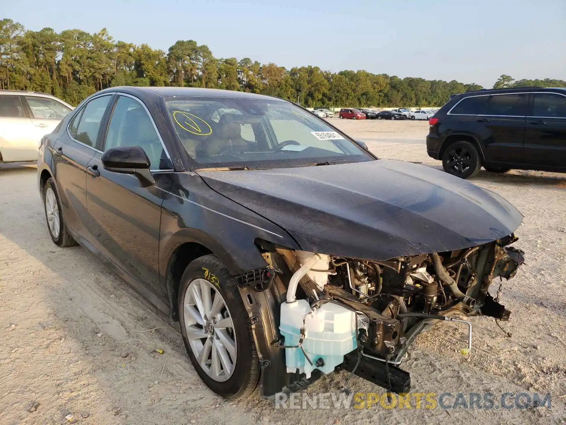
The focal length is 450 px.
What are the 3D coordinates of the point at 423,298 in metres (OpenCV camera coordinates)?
(0.76, 0.47, 2.43)

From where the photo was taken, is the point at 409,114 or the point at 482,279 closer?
the point at 482,279

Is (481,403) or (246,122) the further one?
(246,122)

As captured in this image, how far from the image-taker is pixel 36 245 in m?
4.96

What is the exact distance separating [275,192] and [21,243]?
4.01 m

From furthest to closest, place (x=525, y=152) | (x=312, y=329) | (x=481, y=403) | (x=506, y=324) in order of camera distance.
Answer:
(x=525, y=152), (x=506, y=324), (x=481, y=403), (x=312, y=329)

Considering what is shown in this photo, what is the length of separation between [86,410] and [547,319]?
3.15m

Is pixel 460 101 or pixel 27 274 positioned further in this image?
pixel 460 101

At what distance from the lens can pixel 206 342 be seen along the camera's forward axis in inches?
97.2

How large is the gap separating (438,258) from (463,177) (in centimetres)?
767

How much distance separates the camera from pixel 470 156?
922 cm

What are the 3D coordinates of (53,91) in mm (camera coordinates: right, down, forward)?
(-33993, -17981, 66312)

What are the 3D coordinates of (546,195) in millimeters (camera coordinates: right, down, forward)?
(4516, -288, 7652)

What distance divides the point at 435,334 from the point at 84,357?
7.66ft

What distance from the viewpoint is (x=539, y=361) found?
109 inches

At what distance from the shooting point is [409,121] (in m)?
52.6

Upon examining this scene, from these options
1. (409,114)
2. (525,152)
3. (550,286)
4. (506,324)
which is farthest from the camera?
(409,114)

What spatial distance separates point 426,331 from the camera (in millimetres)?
2607

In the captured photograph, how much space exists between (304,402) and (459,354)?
1.12 m

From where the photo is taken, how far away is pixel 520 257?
2703 millimetres

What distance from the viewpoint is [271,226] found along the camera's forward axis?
2090 millimetres

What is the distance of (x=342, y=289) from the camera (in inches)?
87.9

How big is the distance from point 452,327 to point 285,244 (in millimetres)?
1830
